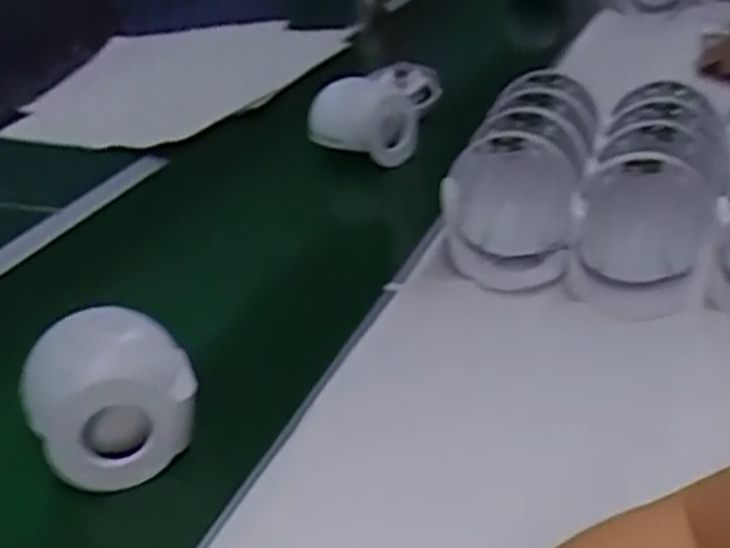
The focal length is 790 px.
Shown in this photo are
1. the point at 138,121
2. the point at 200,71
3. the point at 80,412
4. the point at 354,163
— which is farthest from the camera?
the point at 138,121

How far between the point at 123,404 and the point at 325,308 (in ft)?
2.395

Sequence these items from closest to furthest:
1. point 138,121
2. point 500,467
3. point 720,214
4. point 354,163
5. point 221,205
point 720,214 < point 500,467 < point 354,163 < point 221,205 < point 138,121

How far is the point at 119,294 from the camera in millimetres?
1178

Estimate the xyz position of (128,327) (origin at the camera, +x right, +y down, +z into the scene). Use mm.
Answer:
(-168, 38, 566)

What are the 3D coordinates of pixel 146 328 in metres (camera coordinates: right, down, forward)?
(-0.158, 0.039, 0.577)

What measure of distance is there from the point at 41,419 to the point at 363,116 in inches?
19.81

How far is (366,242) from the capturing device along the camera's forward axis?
110.7cm

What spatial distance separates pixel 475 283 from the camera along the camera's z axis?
27.15 inches

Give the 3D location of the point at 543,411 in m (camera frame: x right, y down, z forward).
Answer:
(0.164, 0.126, 0.730)

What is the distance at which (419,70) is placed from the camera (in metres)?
1.006

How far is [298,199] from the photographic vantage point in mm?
1063

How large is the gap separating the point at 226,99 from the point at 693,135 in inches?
34.47

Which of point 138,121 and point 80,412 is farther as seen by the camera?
point 138,121

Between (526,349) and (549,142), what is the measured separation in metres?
0.181

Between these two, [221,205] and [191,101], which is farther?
[191,101]

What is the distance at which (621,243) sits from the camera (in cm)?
63.4

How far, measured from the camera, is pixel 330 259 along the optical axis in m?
1.152

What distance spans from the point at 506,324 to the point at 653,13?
1.933 ft

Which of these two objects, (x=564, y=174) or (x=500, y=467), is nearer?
(x=564, y=174)

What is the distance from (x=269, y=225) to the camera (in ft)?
3.690

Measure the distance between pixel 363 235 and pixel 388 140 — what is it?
19.6 cm

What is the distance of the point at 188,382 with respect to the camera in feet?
1.820
